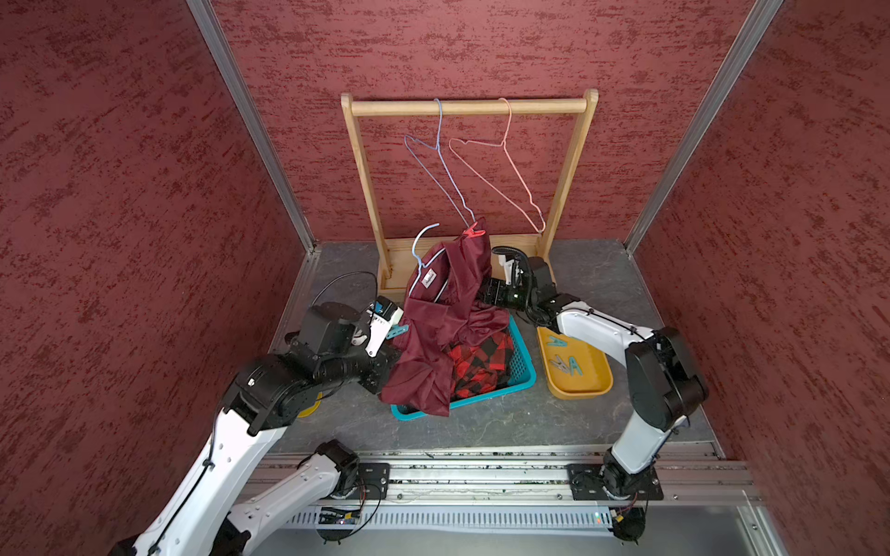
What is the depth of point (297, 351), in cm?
44.5
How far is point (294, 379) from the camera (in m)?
0.402
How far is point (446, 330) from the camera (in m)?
0.793
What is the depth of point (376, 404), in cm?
86.8
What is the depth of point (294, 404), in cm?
39.9
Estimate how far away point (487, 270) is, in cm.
95.0
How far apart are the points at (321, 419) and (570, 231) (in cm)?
98.9
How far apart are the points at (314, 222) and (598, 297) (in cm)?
100.5
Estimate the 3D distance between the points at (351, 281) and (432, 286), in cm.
56.7
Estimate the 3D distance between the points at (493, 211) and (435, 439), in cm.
72.9
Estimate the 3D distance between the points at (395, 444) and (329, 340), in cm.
48.8
